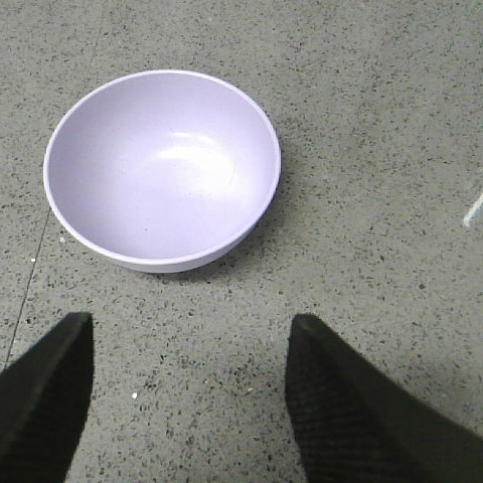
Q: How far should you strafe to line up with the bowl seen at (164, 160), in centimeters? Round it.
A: 2 centimeters to the left
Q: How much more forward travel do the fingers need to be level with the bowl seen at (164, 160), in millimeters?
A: approx. 231 millimeters
